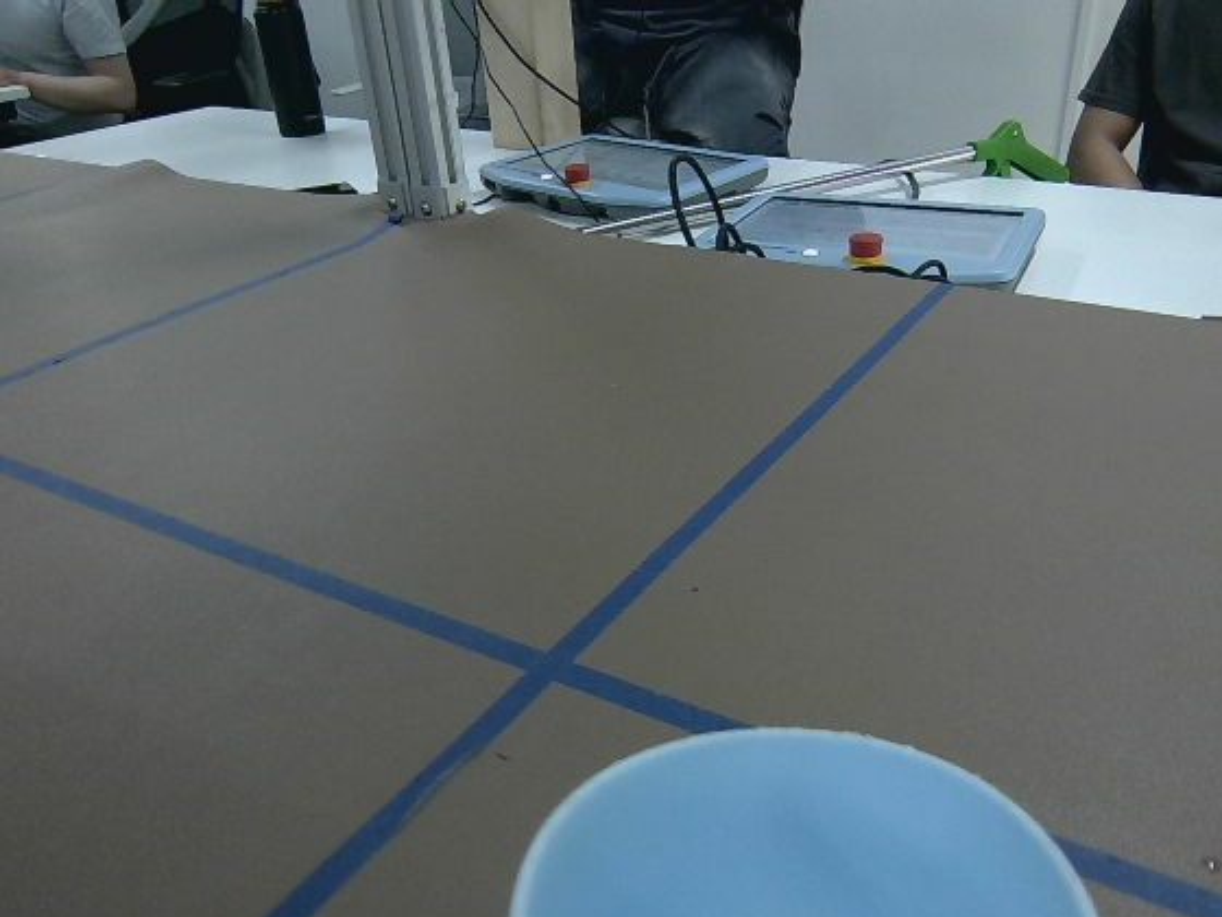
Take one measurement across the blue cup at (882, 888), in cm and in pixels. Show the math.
True span ≈ 7.8 cm
Edge pixels: (516, 888), (1083, 888)
Span in pixels = 1083 − 516 = 567 px
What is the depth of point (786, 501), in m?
0.402
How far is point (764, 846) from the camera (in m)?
0.158
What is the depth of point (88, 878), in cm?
25.6
